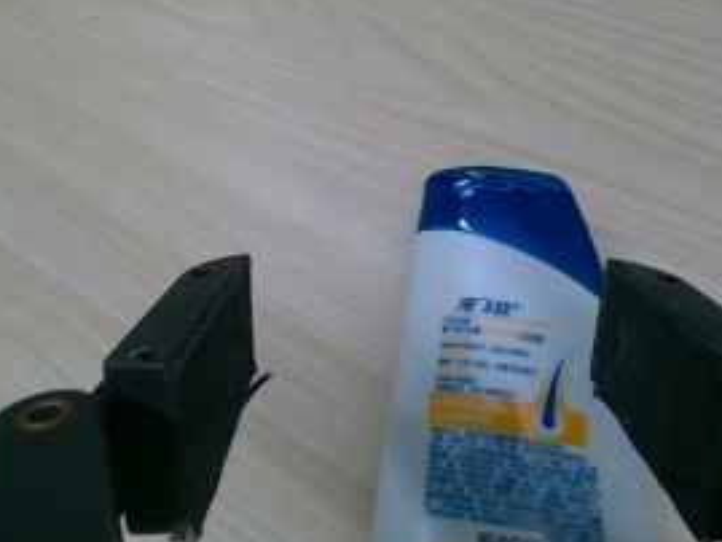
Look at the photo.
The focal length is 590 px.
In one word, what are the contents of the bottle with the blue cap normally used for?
Haircare
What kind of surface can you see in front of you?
It is a flat, pale surface with a light wood-grain pattern.
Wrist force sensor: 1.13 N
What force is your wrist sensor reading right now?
1.13 N
Straight-line distance, the spot at <409, 323> to the white shampoo bottle @ <503, 374>? Use cm. Tell me briefly.
Around 2.7 cm.
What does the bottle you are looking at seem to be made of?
It seems to be made of plastic.
